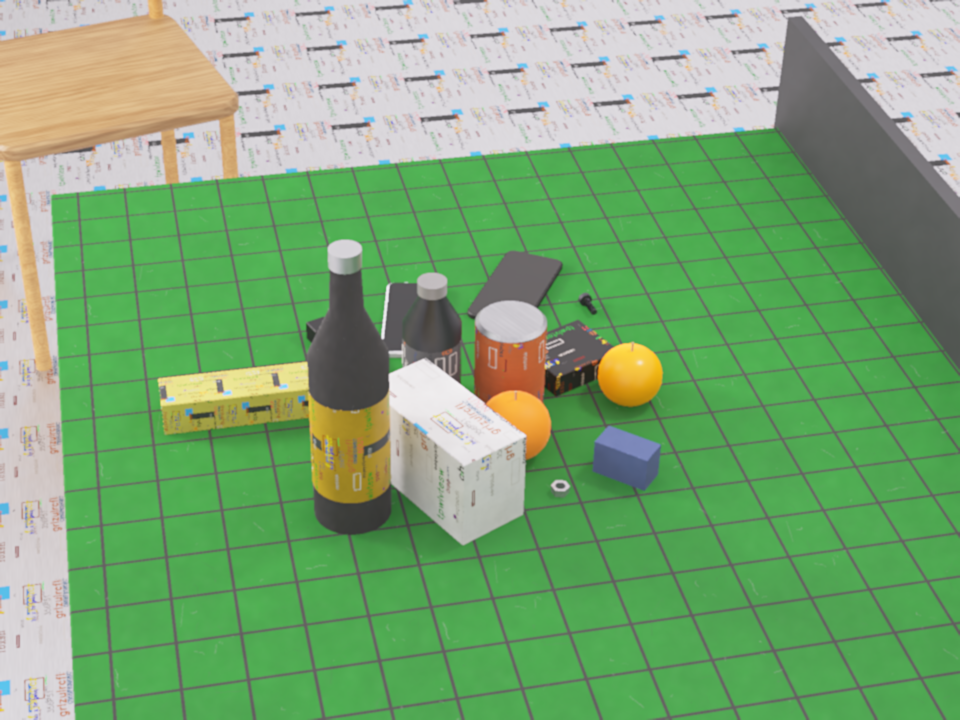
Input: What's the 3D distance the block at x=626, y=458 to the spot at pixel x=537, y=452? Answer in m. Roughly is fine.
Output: 0.1 meters.
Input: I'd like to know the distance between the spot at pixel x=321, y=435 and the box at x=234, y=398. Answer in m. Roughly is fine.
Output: 0.2 meters.
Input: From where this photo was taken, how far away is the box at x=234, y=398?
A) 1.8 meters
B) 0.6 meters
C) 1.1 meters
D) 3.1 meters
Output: A
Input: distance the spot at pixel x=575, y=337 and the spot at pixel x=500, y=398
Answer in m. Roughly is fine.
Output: 0.2 meters.
